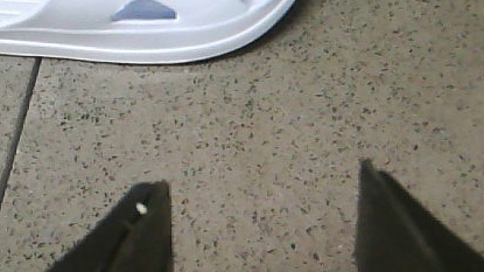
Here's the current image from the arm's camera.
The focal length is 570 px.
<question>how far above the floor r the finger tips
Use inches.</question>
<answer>5.0 in.</answer>
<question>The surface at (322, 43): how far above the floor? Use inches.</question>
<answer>0.0 in.</answer>
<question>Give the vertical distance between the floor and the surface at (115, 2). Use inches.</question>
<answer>1.4 in.</answer>
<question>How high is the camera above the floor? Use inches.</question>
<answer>9.4 in.</answer>
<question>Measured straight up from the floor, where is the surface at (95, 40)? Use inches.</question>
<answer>0.6 in.</answer>
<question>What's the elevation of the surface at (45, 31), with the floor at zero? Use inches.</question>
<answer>0.8 in.</answer>
